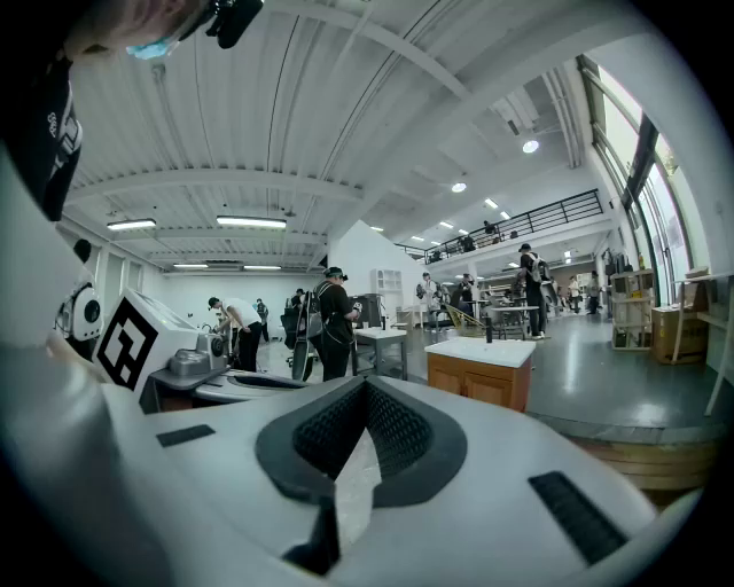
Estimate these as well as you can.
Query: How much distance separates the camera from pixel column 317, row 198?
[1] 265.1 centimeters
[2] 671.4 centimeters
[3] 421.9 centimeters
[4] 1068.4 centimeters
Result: [1] 265.1 centimeters
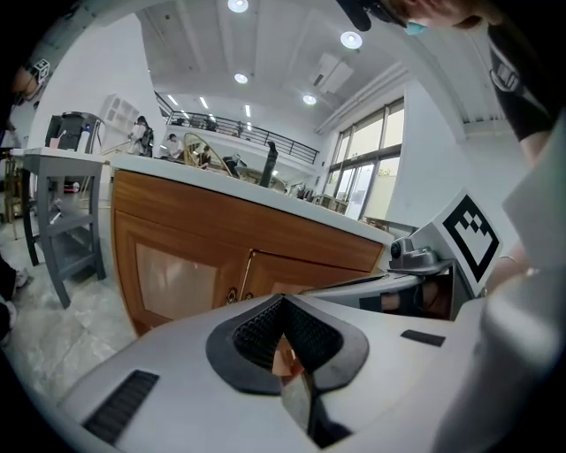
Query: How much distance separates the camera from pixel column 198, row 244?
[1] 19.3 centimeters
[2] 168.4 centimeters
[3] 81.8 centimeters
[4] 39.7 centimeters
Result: [1] 19.3 centimeters
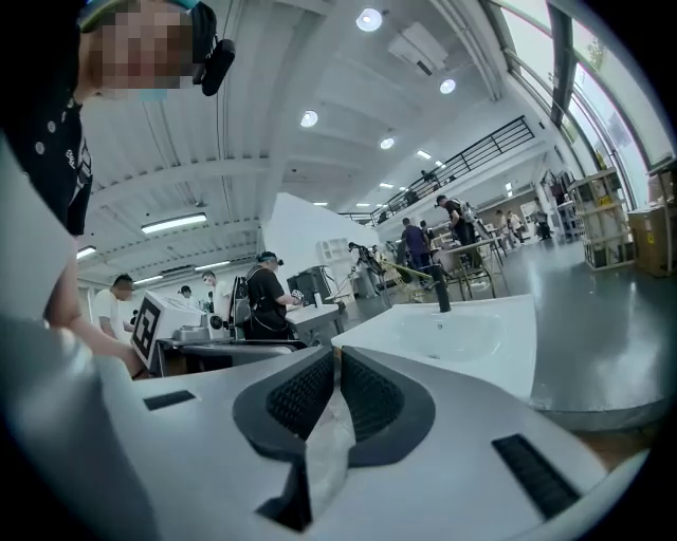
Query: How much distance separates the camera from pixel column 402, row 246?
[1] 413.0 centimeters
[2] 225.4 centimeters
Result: [2] 225.4 centimeters
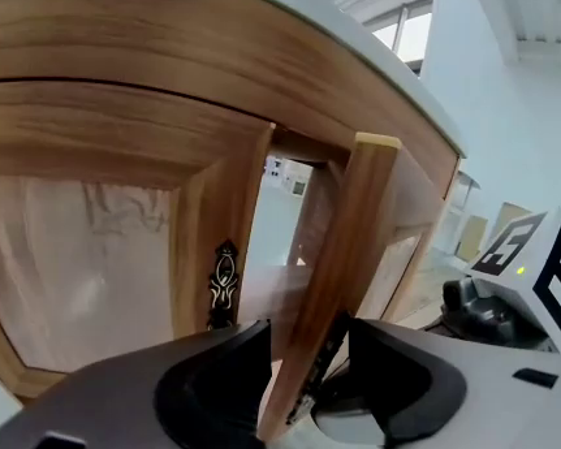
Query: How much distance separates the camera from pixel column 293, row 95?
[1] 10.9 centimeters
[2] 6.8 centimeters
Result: [1] 10.9 centimeters
